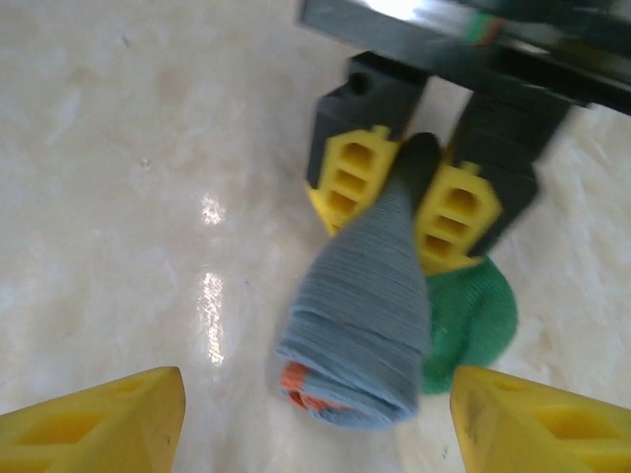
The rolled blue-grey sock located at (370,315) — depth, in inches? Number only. 4.6
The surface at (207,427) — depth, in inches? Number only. 5.4
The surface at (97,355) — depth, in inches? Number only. 5.3
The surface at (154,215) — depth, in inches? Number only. 6.2
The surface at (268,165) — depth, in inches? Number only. 7.1
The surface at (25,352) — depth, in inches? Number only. 5.1
